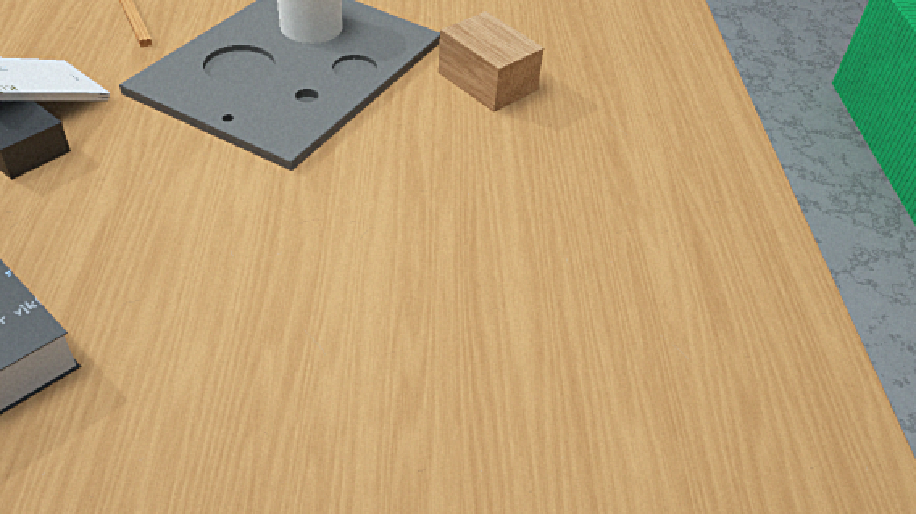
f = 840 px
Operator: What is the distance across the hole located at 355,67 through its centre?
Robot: 3.5 cm
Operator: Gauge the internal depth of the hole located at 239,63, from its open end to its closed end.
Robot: 0.5 cm
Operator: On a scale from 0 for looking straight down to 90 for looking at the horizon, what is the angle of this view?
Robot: 43°
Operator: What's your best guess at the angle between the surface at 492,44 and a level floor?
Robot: 0°
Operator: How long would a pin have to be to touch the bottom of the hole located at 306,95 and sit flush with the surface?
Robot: 0.7 cm
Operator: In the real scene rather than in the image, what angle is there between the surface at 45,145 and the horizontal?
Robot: 90°
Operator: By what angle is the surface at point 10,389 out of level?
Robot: 90°
